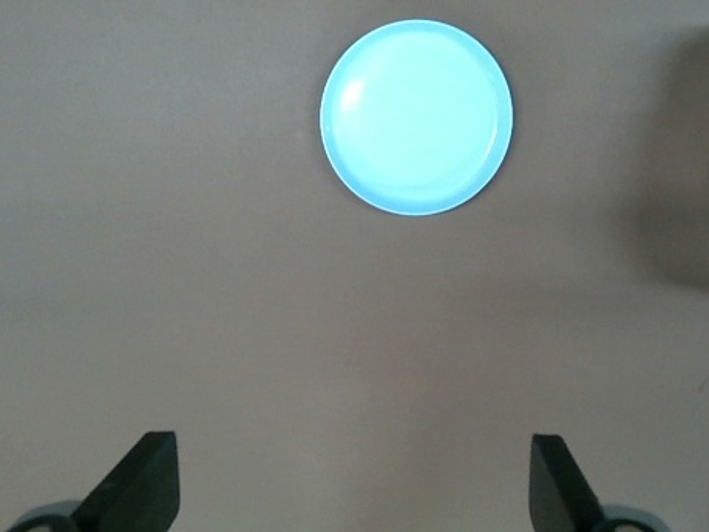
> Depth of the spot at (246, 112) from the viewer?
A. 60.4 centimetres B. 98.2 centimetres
A
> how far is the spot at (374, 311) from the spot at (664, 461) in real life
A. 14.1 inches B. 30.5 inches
A
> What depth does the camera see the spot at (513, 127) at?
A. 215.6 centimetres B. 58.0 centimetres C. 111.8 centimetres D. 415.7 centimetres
B
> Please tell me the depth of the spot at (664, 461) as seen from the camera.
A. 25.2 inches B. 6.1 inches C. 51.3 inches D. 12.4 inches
A
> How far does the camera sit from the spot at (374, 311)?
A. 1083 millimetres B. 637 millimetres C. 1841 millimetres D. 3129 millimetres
B
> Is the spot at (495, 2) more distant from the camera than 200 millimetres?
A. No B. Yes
B
